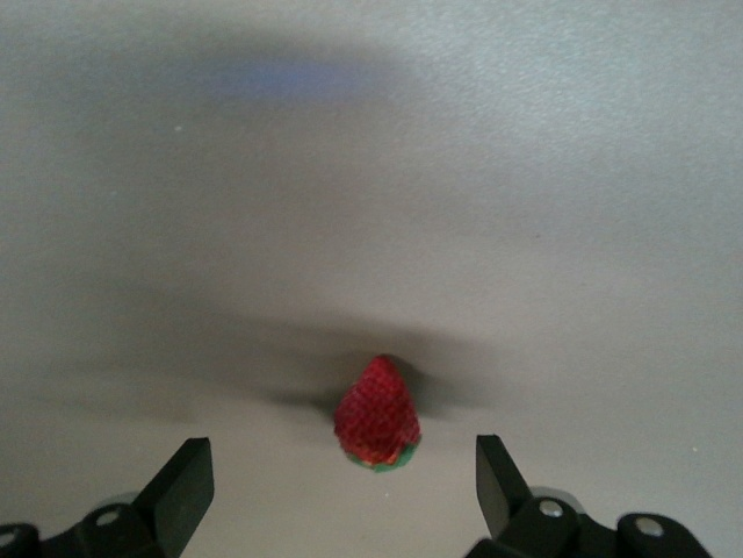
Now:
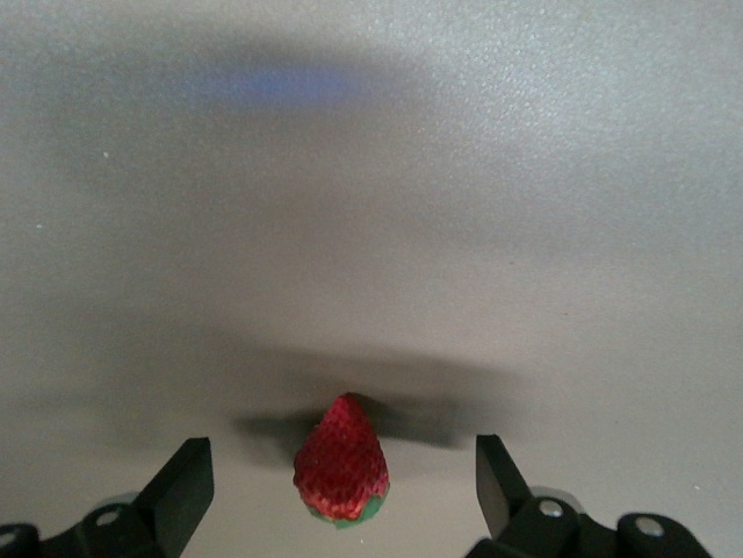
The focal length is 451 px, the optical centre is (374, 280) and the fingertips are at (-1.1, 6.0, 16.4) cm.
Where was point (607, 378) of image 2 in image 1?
[608, 358]
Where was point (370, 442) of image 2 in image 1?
[405, 396]
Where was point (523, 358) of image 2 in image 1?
[529, 337]
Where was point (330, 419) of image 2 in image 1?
[368, 376]
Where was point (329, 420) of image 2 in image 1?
[367, 377]
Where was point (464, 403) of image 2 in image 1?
[472, 379]
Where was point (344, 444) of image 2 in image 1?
[382, 397]
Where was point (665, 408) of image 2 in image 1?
[662, 388]
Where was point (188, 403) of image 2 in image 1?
[221, 375]
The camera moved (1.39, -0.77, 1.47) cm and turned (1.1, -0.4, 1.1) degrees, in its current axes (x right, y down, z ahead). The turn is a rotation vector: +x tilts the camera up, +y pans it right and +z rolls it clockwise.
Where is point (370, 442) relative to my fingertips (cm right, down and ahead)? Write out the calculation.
In image 1: (405, 396)
Lens distortion: small
With the camera's turn undone = (405, 396) rotated by (-1.1, 0.4, -1.1) degrees = (411, 405)
Parallax in x = 411 - 370 = 41 px
Pixels from centre = 411 - 374 = 37 px
Depth = (focal length * move right - pixels from centre * move ahead) / parallax = (451 * 1.39 - 37 * 1.47) / 41 = (626.89 - 54.39) / 41 = 572.5 / 41 = 14.0 cm
Right of the camera = (x - centre x) * depth / focal length = (370 - 374) * 14.0 / 451 = -0.1 cm
Down from the camera = (y - centre y) * depth / focal length = (442 - 280) * 14.0 / 451 = 5.0 cm
From the fingertips = (right, down, depth) - fingertips = (-0.1, 5.0, 14.0) - (-1.1, 6.0, 16.4) = (1.0, -1.0, -2.4) cm
Is that point where the fingertips would close? maybe
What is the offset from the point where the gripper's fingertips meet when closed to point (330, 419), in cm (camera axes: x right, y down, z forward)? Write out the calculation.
In image 1: (368, 376)
Lens distortion: small
With the camera's turn undone = (368, 376) rotated by (-1.1, 0.4, -1.1) degrees = (373, 385)
Parallax in x = 373 - 330 = 43 px
Pixels from centre = 373 - 374 = -1 px
Depth = (focal length * move right - pixels from centre * move ahead) / parallax = (451 * 1.39 - (-1) * 1.47) / 43 = (626.89 - (-1.47)) / 43 = 628.36 / 43 = 14.6 cm
Right of the camera = (x - centre x) * depth / focal length = (330 - 374) * 14.6 / 451 = -1.4 cm
Down from the camera = (y - centre y) * depth / focal length = (419 - 280) * 14.6 / 451 = 4.5 cm
From the fingertips = (right, down, depth) - fingertips = (-1.4, 4.5, 14.6) - (-1.1, 6.0, 16.4) = (-0.3, -1.5, -1.8) cm
Is that point where the fingertips would close? maybe
